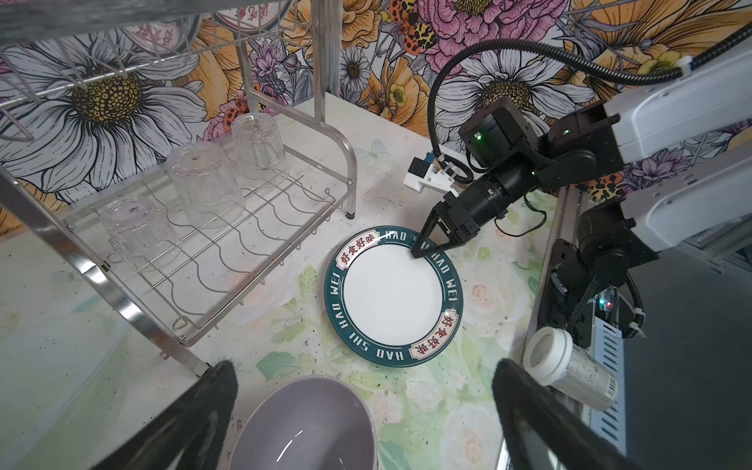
(1) If the dish rack at (176,299) were pushed a little toward the left edge of the frame, would it get farther from the centre?
Options: yes | no
Solution: yes
(2) Turning the camera which way, left or right, would succeed in moving the dish rack at (176,299) toward the centre of the frame?
Options: left | right
Solution: left
